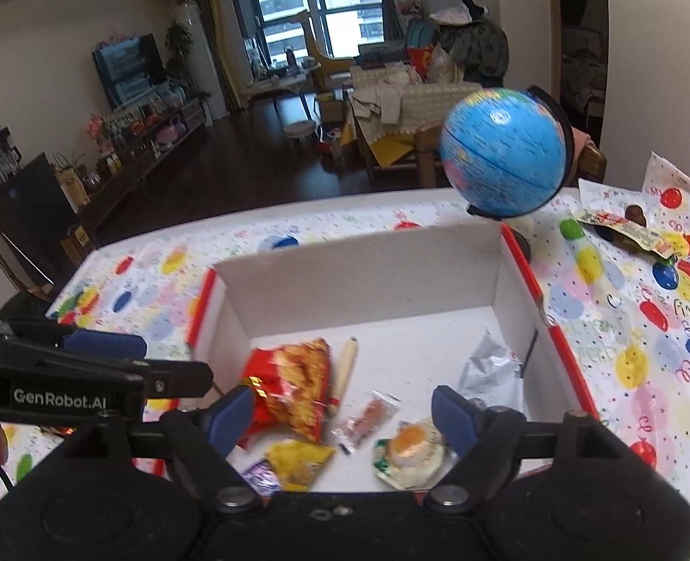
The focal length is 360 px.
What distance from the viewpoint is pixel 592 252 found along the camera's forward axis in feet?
1.24

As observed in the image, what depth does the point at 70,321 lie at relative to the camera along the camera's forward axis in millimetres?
506

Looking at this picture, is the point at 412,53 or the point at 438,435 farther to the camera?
the point at 412,53

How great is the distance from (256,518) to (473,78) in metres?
2.12

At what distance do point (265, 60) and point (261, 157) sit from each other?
2399 mm

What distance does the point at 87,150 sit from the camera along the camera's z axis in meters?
2.48

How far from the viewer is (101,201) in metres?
2.34

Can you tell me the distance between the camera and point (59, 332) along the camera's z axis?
0.16 metres

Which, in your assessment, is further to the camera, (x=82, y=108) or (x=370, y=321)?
(x=82, y=108)

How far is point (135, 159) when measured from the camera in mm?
2794

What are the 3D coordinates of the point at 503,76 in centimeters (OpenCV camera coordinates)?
(86.1, -113.7, 163.7)

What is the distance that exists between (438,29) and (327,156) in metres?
1.25

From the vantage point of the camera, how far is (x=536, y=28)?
140.9 centimetres

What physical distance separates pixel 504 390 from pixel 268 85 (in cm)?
357.0

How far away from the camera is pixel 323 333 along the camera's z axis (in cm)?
39.4

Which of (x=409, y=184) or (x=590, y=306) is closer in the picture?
(x=590, y=306)

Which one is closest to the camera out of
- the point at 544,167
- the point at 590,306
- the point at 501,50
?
the point at 544,167

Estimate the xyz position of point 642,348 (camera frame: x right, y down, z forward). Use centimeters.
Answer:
(31.0, 6.4, 28.0)

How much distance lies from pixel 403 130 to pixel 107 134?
8.694ft

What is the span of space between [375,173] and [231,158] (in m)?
1.54

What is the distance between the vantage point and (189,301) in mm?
477

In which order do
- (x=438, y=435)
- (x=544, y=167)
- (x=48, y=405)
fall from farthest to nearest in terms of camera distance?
(x=544, y=167) → (x=438, y=435) → (x=48, y=405)

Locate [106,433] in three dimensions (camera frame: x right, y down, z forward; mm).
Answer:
(-58, 36, 69)
